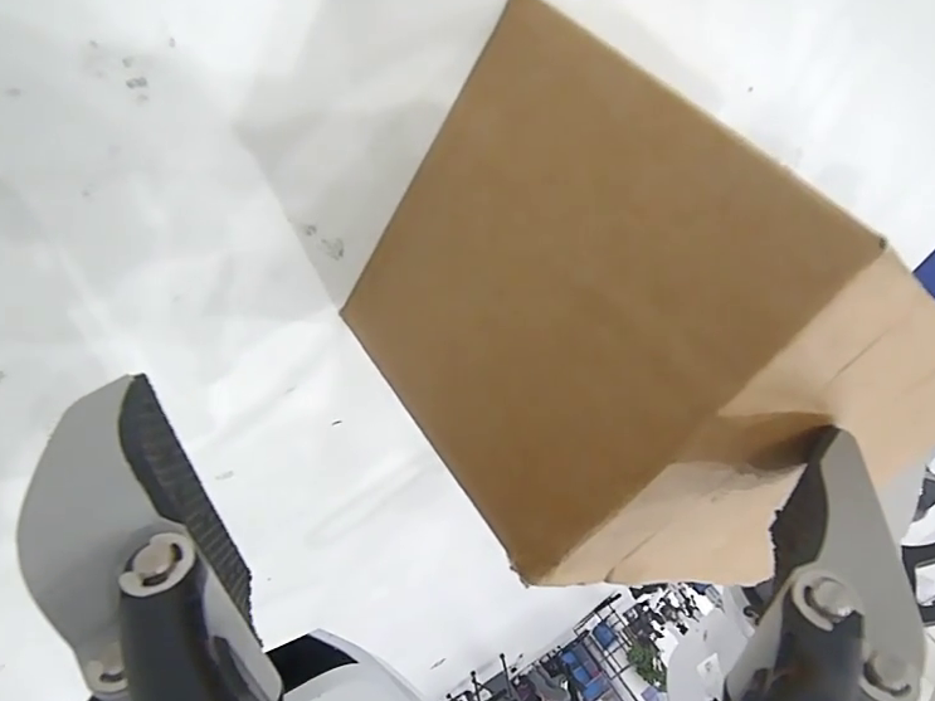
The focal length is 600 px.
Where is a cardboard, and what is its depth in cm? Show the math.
Pixel: (612, 310)
Endpoints: (511, 558), (782, 169)
Size in the image = √((782 − 511)² + (558 − 169)²) = 474 px
True size ≈ 7.8 cm
Depth = focal length × true size / size in the image = 600 × 7.8 / 474 = 9.9 cm
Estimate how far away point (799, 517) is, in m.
0.100
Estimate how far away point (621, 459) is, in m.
0.099
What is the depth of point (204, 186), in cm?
10.3
